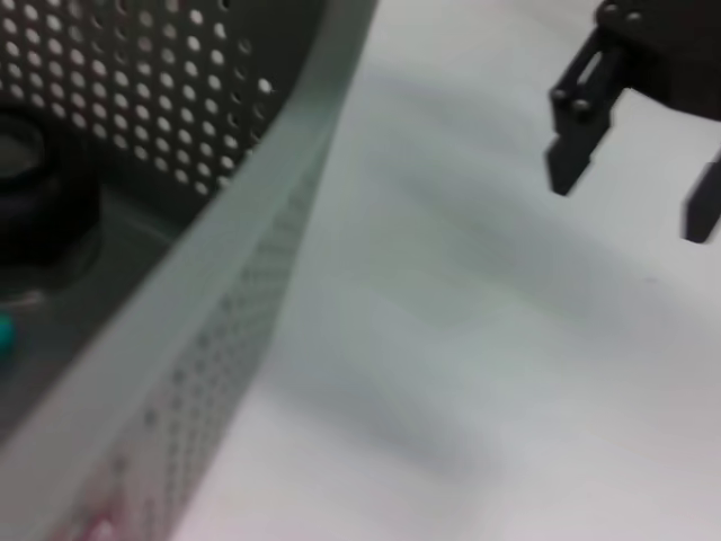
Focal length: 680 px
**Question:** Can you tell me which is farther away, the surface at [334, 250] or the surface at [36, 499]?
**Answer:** The surface at [334, 250].

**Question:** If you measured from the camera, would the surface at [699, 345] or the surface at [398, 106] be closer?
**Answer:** The surface at [699, 345].

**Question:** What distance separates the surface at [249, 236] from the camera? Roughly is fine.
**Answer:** 114 mm.

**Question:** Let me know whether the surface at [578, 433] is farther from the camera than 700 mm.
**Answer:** Nope.

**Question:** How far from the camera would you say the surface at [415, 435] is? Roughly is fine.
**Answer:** 277 mm.

